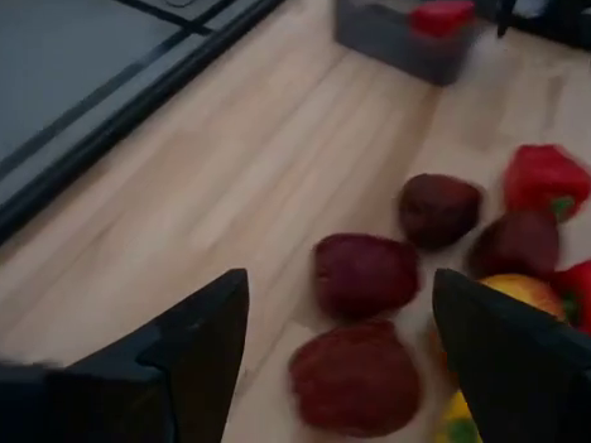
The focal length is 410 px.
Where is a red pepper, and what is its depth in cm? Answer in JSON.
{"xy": [442, 15], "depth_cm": 43.8}
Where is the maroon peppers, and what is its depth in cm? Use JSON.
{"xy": [352, 375], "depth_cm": 24.0}
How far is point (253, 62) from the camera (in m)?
0.506
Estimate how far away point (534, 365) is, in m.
0.066
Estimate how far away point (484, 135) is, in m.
0.457
